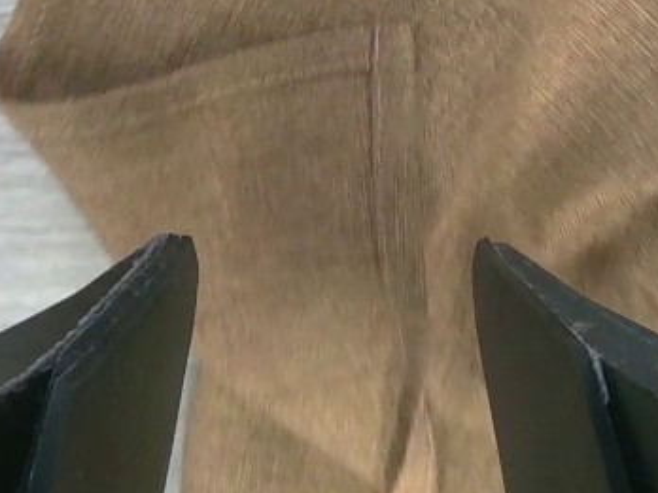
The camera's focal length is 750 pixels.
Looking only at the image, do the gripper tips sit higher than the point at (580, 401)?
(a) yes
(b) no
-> a
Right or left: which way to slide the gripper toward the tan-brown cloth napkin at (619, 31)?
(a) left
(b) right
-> b
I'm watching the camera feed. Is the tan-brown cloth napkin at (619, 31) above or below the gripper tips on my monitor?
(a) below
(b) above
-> b
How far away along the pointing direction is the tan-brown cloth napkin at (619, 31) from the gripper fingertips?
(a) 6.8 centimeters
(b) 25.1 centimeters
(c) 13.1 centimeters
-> a
